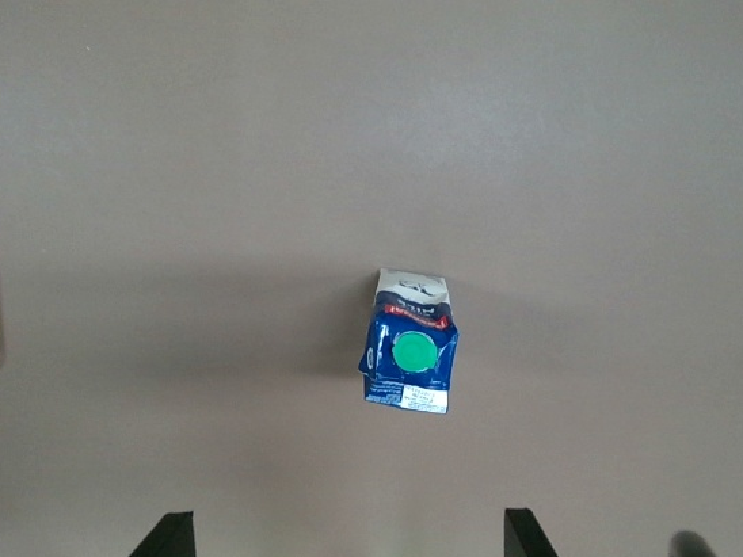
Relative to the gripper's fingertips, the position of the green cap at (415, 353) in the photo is higher.
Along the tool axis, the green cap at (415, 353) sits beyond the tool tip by 25 cm.
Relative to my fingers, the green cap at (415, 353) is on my right.
